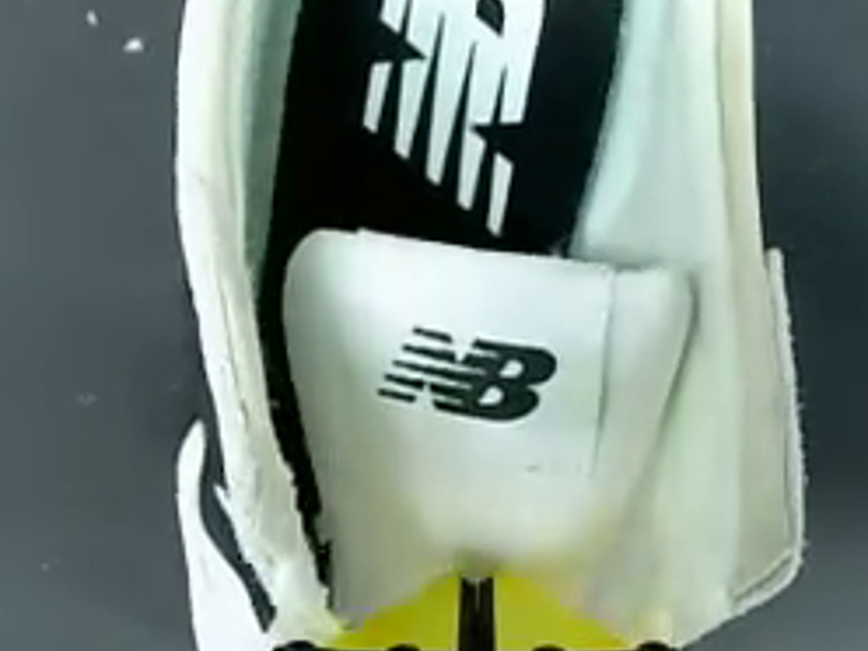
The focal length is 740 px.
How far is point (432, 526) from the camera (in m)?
0.114
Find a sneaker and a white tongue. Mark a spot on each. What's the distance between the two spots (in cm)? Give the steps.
Sneaker: at (488, 288), depth ≈ 10.5 cm
White tongue: at (481, 386), depth ≈ 10.7 cm
Offset in the image plane ≈ 1.4 cm
Depth offset = 10.7 - 10.5 = 0.2 cm
Total distance = √(offset in the image plane² + depth offset²) = √(1.4² + 0.2²) = 1.4 cm
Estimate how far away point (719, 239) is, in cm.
9.7
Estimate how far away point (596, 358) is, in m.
0.105
